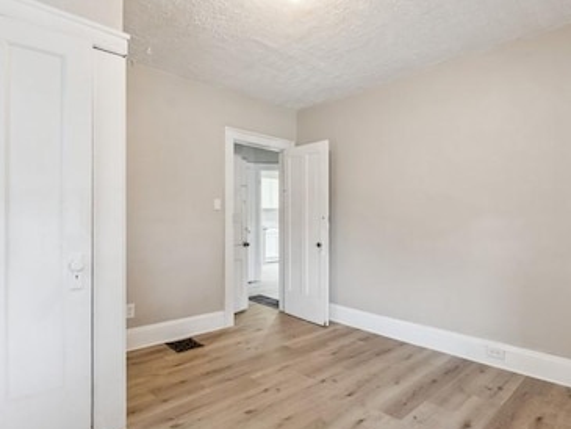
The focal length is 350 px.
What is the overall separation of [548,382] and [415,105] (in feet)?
8.46

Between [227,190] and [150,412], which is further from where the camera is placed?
[227,190]

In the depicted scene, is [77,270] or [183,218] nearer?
[77,270]

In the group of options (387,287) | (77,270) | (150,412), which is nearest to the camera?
(77,270)

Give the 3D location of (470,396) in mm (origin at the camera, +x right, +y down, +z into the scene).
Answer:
(1293, 1260, 2368)

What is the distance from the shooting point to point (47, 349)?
1874 millimetres

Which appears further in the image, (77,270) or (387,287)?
(387,287)

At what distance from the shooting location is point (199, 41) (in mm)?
2964

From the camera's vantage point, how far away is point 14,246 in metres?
1.79

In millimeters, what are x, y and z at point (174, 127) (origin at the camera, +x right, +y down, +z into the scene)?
(-1091, -882, 3673)

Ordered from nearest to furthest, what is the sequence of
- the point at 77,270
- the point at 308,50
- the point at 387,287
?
the point at 77,270 → the point at 308,50 → the point at 387,287

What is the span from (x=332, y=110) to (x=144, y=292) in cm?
285

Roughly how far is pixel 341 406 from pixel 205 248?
7.19 feet

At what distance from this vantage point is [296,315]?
4.42m

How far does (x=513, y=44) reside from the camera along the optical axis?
8.88 ft

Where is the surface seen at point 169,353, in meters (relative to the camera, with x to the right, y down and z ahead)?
(-1.01, 1.24, 3.29)

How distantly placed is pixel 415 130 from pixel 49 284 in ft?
10.3

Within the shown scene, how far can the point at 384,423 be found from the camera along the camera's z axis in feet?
6.91

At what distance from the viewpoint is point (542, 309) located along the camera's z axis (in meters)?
2.57

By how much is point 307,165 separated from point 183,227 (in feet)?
5.23

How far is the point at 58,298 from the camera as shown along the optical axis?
6.22ft

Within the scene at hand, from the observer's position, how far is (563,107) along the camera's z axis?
2457 millimetres

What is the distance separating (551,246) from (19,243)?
336 centimetres
